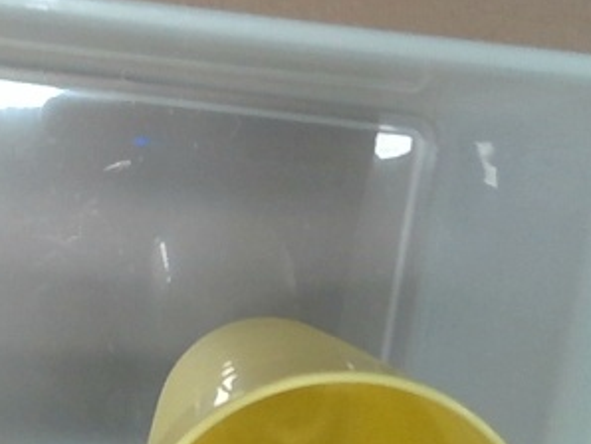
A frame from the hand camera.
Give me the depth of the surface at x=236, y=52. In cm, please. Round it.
Depth: 20 centimetres.
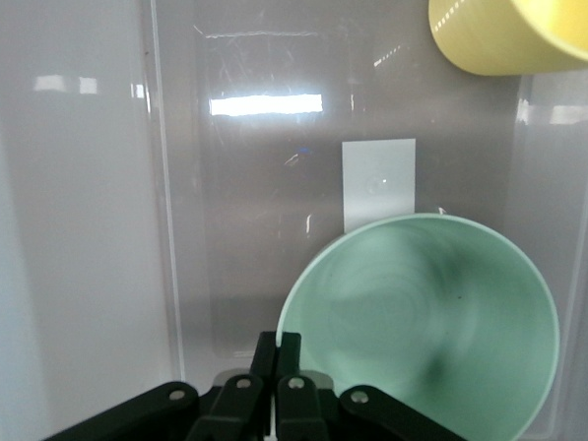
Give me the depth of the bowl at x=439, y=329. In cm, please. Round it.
Depth: 20 centimetres.
